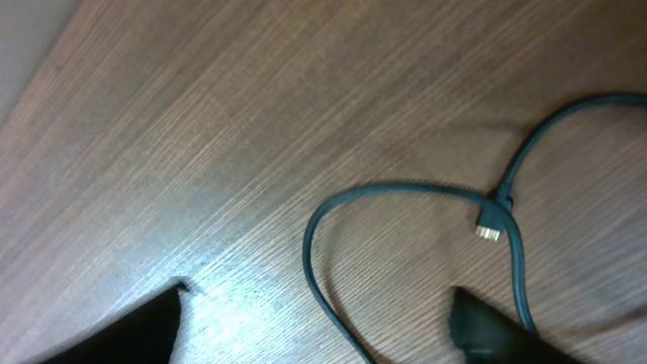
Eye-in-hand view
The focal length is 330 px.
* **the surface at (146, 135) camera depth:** 270 millimetres
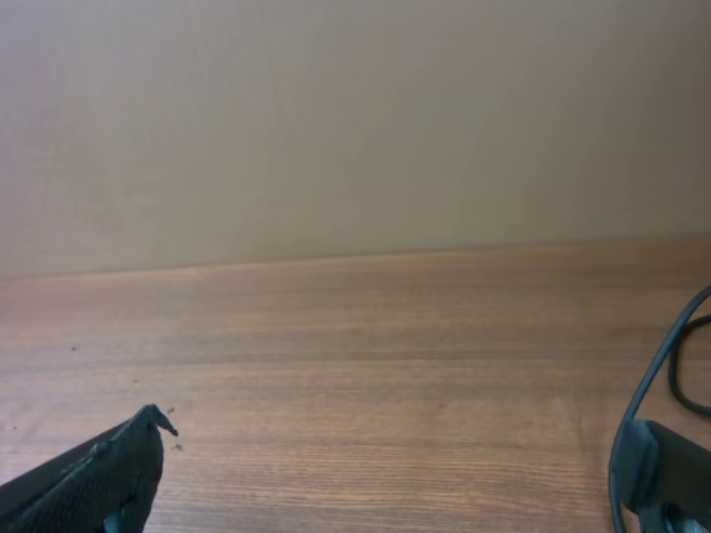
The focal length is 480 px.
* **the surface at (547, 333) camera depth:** 427 millimetres
